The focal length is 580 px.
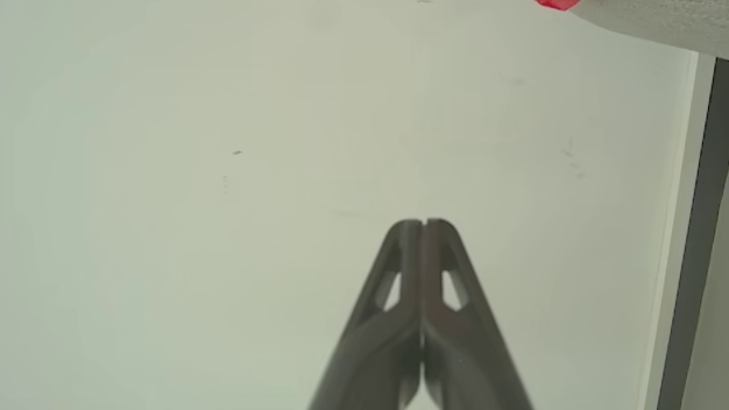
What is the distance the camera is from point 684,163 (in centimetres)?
63.5

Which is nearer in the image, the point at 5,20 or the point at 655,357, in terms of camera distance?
the point at 5,20

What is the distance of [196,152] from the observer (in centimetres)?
64.9

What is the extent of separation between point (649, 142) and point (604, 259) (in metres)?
0.16

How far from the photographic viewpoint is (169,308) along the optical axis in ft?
2.38

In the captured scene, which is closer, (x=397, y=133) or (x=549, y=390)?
(x=397, y=133)

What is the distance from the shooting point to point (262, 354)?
756 mm

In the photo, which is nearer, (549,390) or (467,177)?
(467,177)

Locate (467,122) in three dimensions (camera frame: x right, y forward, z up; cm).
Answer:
(11.6, 63.0, 9.2)

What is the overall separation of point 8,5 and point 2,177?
0.18m

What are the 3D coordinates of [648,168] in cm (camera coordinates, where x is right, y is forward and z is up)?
(34.1, 64.5, 4.5)

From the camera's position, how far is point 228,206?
0.68 metres

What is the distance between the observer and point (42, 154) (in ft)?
2.13

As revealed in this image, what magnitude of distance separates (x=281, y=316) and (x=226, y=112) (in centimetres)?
26.3

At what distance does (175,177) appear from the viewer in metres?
0.66

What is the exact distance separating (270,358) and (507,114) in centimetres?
43.3

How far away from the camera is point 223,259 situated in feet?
2.30

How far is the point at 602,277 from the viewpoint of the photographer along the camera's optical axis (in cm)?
70.6

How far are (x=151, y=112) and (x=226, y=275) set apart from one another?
0.676 ft

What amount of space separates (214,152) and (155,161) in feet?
0.21

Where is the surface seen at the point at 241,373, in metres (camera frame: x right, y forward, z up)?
(-0.160, 0.767, -0.222)
